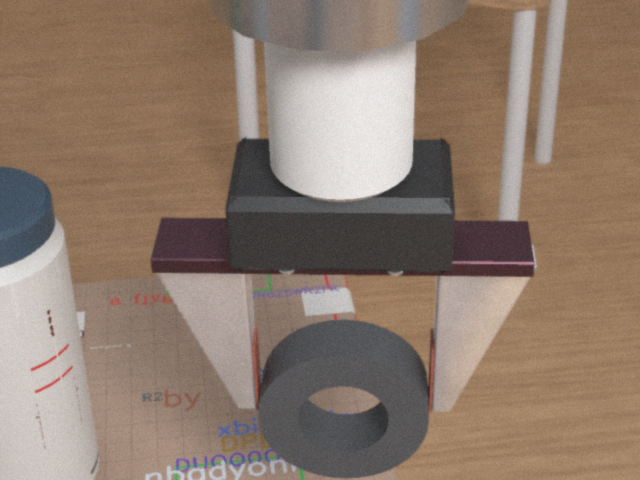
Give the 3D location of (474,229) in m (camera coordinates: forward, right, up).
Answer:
(0.400, 0.050, 0.003)

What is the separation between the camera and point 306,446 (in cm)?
44.2

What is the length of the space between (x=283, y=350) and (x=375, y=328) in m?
0.033

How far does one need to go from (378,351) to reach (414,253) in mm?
57

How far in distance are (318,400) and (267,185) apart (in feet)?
0.762

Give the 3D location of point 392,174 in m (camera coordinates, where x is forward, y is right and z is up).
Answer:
(0.364, 0.021, 0.019)

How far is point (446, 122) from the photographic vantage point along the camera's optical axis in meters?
2.194

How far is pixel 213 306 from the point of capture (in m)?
0.408

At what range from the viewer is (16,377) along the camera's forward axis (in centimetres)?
47.7

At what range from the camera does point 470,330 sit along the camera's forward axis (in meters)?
0.409

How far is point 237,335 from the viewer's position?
415 millimetres

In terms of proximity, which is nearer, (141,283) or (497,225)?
(497,225)

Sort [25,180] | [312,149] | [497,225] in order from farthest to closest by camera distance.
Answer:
[25,180] > [497,225] > [312,149]

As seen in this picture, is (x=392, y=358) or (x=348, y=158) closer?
(x=348, y=158)

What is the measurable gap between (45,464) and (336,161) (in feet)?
0.735

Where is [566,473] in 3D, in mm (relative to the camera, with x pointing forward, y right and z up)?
(1465, 294, -278)

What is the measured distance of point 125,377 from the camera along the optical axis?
0.602 m

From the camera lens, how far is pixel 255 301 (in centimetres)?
65.2

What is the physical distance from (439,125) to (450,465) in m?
0.852

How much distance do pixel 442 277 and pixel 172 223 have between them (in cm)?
9.0

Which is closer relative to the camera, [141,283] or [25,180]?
[25,180]

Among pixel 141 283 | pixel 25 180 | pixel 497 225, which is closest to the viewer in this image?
pixel 497 225

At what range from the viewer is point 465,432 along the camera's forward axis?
1527 mm
